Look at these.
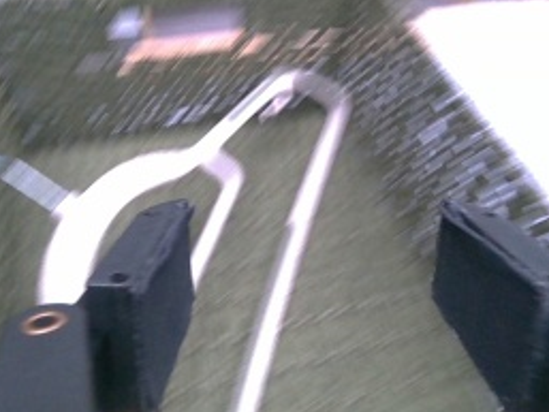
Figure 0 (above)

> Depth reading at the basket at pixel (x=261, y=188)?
32.8 cm
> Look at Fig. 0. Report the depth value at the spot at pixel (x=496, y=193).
21.4 cm
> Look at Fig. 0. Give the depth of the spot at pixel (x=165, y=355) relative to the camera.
8.2 cm
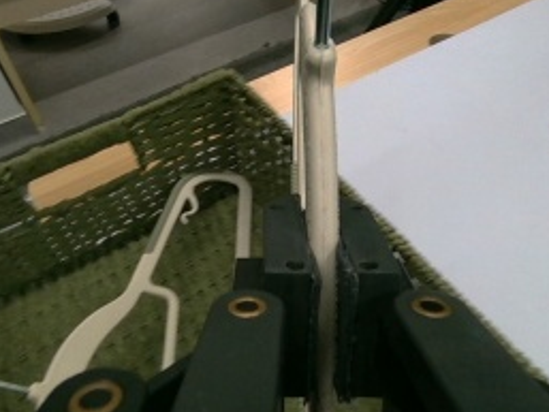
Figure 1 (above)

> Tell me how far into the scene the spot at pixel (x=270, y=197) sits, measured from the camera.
37.6 cm
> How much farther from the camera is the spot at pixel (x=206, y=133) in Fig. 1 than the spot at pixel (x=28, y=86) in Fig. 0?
6.8 cm
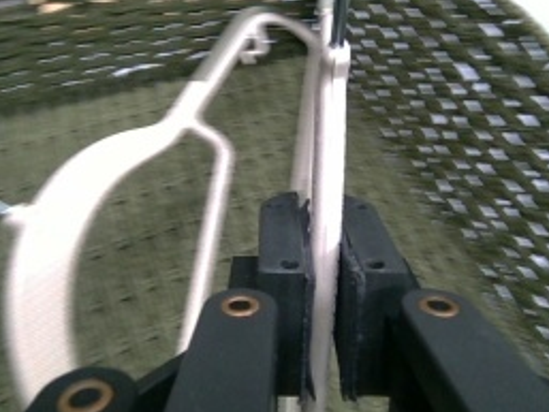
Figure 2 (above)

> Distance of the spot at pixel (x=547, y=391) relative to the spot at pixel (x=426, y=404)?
1.7 cm
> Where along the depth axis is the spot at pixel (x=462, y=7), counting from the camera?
20.6 cm
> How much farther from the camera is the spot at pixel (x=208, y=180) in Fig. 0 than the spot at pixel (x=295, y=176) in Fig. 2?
6.6 cm
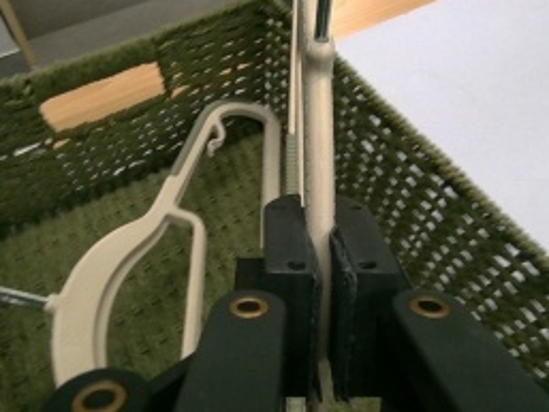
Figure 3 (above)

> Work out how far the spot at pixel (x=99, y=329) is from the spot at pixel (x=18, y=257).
14.2 cm
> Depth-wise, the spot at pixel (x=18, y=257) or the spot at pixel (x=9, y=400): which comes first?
the spot at pixel (x=9, y=400)
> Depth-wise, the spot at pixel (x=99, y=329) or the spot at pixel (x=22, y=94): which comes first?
the spot at pixel (x=99, y=329)
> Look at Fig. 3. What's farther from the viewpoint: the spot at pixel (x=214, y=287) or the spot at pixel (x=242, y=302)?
the spot at pixel (x=214, y=287)
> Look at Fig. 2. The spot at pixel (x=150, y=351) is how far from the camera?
20.0 cm
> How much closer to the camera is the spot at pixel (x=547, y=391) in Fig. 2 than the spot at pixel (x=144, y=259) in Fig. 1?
25.6 cm
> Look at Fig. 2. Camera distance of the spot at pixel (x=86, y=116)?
26.5 cm
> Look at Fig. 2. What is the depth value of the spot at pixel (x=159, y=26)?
26.5 cm
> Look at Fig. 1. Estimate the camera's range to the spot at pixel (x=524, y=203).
41.4 cm
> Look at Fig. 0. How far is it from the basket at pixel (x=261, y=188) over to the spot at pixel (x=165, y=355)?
25.0 cm
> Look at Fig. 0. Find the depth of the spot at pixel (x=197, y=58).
32.1 cm
